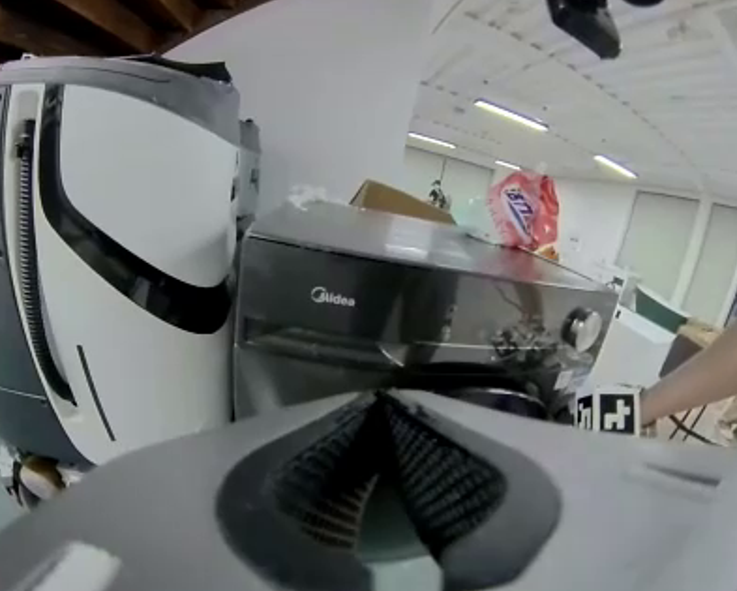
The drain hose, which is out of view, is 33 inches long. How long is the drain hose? The drain hose is 33 inches long.
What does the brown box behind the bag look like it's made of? It looks like cardboard.
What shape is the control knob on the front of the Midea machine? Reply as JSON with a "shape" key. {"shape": "round"}
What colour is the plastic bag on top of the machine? The bag is mostly pinkish red.
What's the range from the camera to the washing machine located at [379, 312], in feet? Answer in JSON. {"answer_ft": 1}
